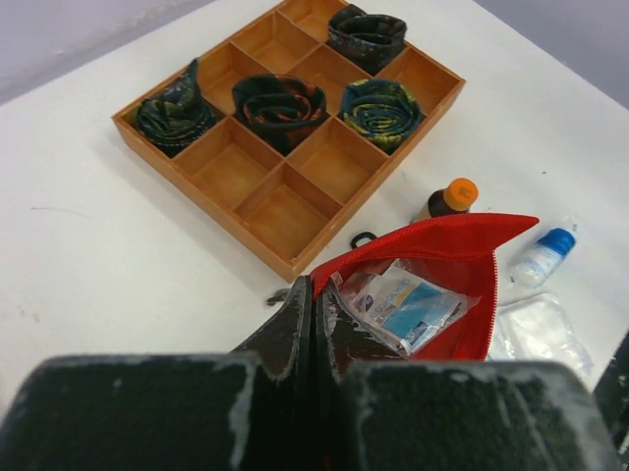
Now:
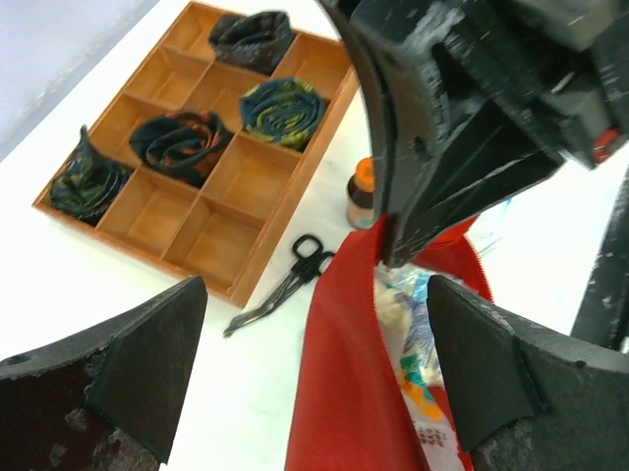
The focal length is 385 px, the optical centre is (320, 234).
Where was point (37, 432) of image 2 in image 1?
on the gripper
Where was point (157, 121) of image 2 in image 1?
[264, 79]
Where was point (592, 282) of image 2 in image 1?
[614, 358]
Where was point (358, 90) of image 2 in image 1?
[442, 117]
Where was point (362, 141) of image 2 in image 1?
[439, 164]
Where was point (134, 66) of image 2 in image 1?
[235, 21]
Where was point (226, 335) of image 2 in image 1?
[269, 303]
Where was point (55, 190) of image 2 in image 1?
[147, 110]
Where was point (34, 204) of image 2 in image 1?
[115, 117]
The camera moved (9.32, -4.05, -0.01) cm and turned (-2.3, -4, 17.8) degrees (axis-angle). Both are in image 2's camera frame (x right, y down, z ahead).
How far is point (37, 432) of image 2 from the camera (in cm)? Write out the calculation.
Match in image 1: it moves with the camera, so can't triangulate
Estimated depth ≈ 6.0 cm
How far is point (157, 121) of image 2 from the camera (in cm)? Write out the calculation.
Match in image 1: (264, 79)
Lens distortion: small
With the camera's turn undone = (264, 79) rotated by (2.3, 4, -17.8) degrees = (243, 84)
Shift in x = 243 - 157 = 86 px
Pixels from centre = 243 - 320 = -77 px
Depth = (focal length × move right - pixels from centre × move ahead) / shift = (385 × 9.32 - (-77) × (-0.01)) / 86 = (3588.2 - 0.77) / 86 = 3587.43 / 86 = 41.7 cm
